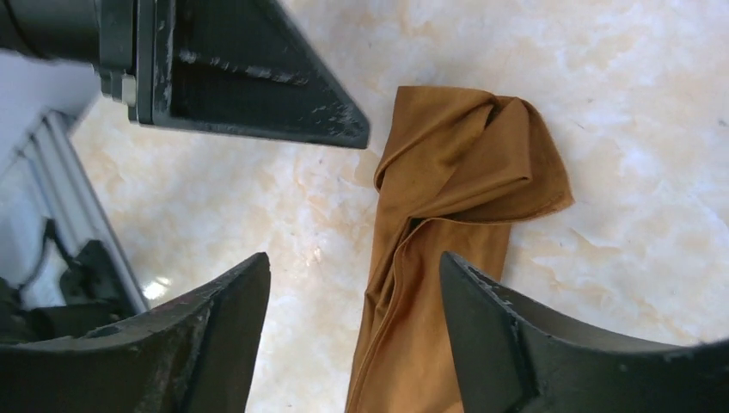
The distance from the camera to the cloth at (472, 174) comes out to 206 millimeters.
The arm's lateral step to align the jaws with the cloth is 64 millimeters to the right.
